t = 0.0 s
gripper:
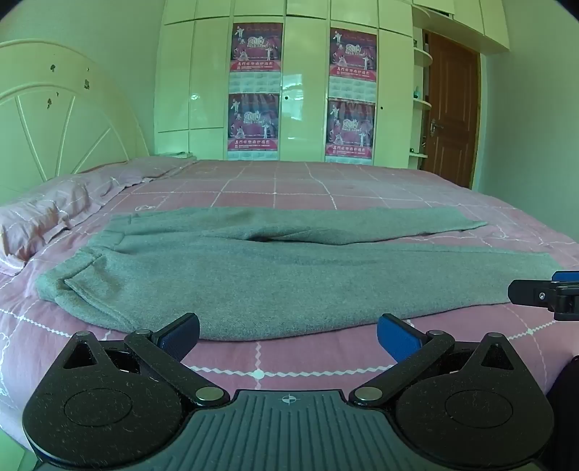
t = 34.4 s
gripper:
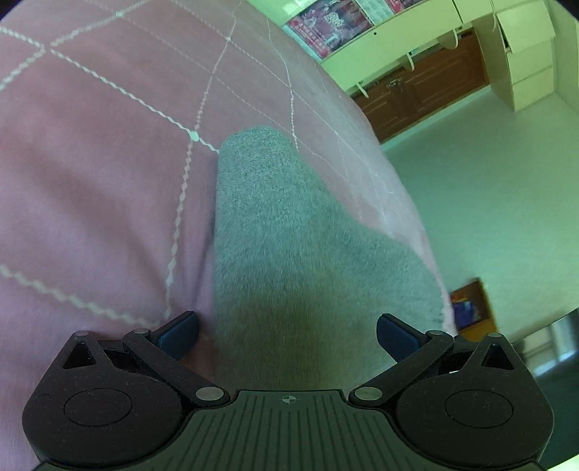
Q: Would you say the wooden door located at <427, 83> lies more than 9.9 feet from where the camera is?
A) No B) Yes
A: A
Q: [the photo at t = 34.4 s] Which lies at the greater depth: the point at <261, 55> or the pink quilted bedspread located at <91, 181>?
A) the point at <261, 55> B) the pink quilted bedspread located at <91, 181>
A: A
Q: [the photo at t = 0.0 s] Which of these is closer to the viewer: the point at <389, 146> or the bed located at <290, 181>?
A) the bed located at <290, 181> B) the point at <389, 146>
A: A
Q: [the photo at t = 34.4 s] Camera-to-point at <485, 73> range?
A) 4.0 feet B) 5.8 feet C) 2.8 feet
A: B
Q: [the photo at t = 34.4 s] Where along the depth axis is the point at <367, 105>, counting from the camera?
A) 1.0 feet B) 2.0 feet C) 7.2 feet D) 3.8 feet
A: C
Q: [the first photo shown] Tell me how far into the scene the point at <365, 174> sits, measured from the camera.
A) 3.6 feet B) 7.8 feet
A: A
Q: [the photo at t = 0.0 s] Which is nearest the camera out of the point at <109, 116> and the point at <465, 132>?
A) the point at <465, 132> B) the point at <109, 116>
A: B
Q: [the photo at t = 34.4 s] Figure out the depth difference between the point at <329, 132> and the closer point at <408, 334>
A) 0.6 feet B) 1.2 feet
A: B
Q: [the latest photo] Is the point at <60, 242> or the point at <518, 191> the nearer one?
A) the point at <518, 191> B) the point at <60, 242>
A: B
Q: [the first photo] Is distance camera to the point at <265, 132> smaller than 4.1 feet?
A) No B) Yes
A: A
